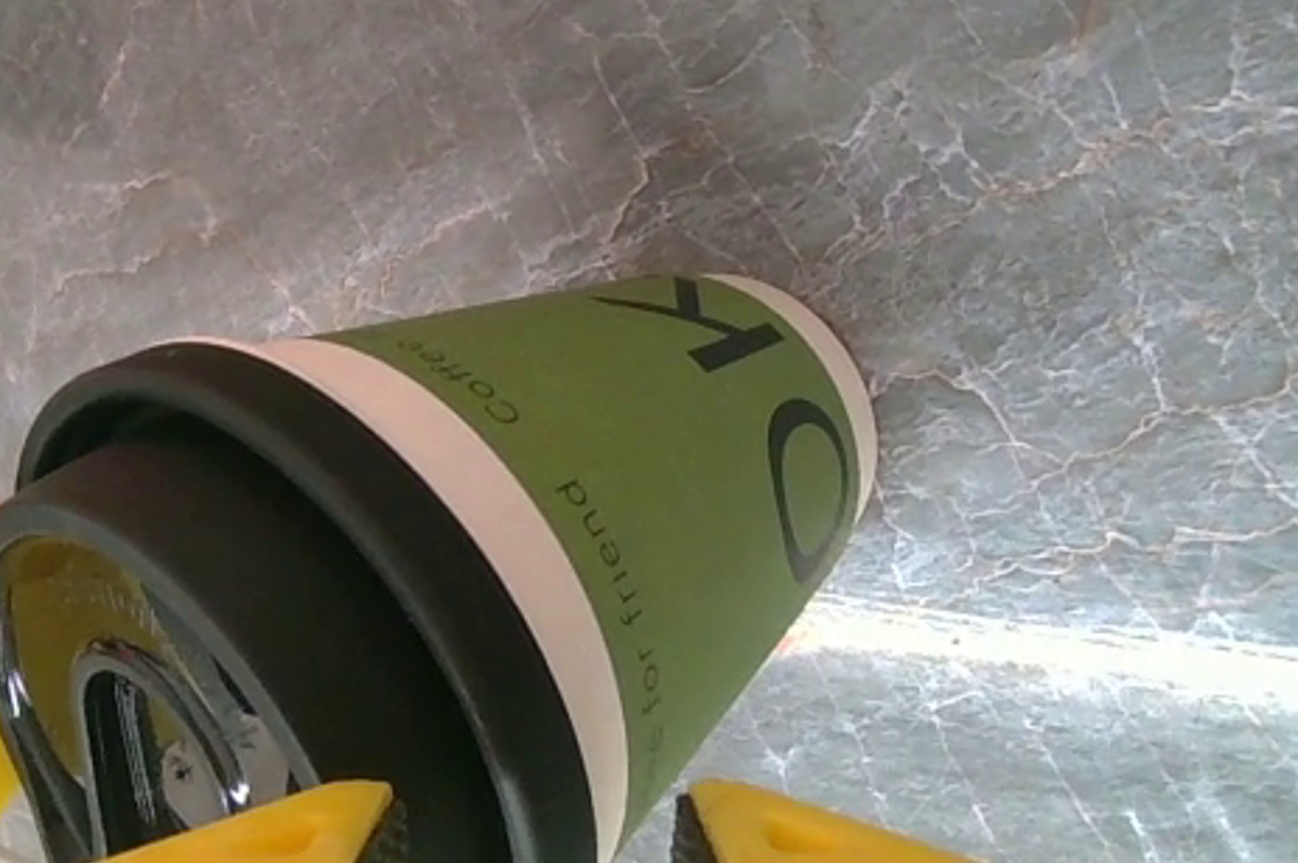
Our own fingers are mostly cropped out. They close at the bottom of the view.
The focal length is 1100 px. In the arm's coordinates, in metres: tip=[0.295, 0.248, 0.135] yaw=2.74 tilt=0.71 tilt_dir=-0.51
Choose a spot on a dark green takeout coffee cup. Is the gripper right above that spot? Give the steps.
Dark green takeout coffee cup: at (472, 558)
Going straight down, the gripper lands at: (1015, 427)
Gap right in the image ≈ -0.018 m
Gap up in the image ≈ 0.015 m (measured parallel to the ground, though from here the point appears below the landing spot)
Image right, in the arm's axes = (cos(yaw), sin(yaw)) = (cos(2.74), sin(2.74)) = (-0.920, 0.391)
Image up, in the arm's axes = (-sin(yaw), cos(yaw)) = (-0.391, -0.920)
Move = gap right × image right + gap up × image up = -0.018 × (-0.920, 0.391) + 0.015 × (-0.391, -0.920) = (0.011, -0.021) m
New position = tip + move = (0.295, 0.248) + (0.011, -0.021) = (0.306, 0.227) m
Length of the move = √(0.011² + (-0.021)²) = 0.024 m
Lined up (within 0.02 m)? 0.024 ≥ 0.02, so no
